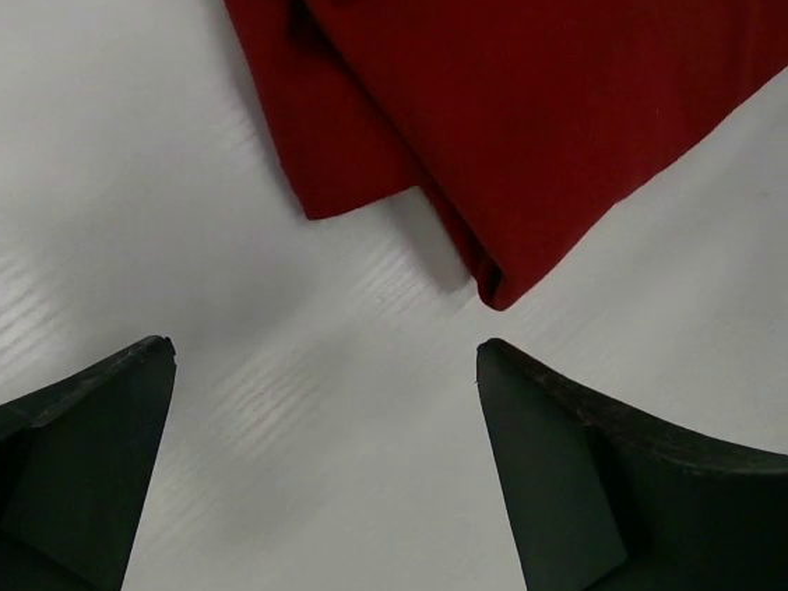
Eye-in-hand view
<question>Looking at this photo, what's the depth of the red cloth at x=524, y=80 in inches?</question>
<answer>7.0 inches</answer>
<question>The red cloth is on the left or the right of the end effector?</question>
<answer>right</answer>
